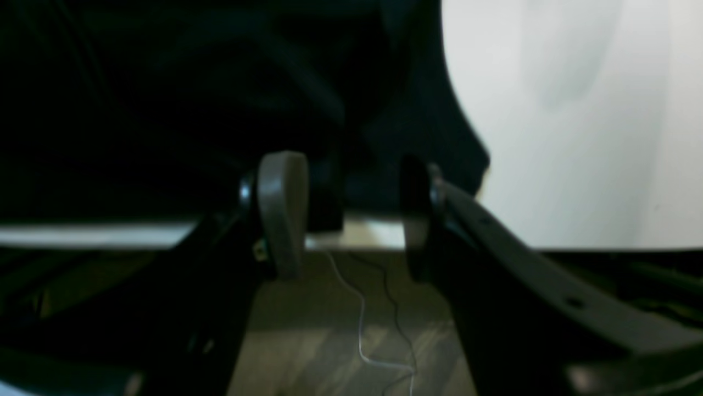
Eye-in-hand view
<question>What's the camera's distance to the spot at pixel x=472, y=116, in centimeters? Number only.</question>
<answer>17.2</answer>
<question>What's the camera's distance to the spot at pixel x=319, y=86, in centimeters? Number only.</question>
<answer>14.8</answer>
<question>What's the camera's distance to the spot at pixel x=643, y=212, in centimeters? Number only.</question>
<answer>21.8</answer>
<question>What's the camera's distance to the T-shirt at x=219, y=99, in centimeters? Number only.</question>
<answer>13.7</answer>
